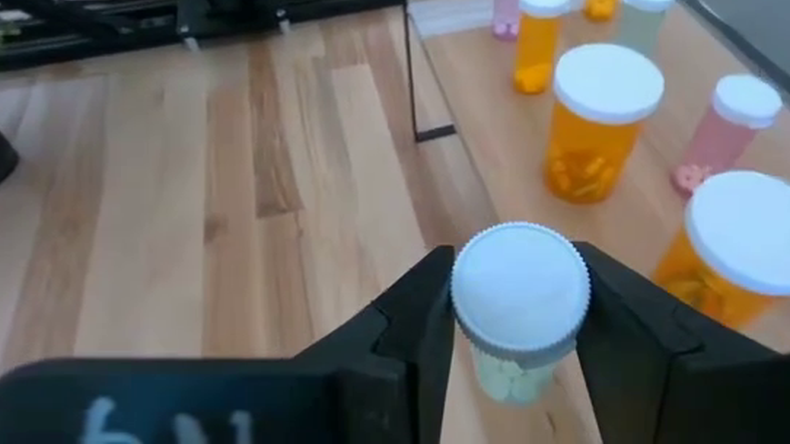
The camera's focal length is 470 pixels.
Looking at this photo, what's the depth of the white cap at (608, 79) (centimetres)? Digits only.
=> 19.6
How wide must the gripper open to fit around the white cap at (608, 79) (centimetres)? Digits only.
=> 4.5
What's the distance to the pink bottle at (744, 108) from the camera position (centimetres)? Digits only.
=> 19.8
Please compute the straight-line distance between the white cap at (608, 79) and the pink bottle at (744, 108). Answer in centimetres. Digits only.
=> 5.9
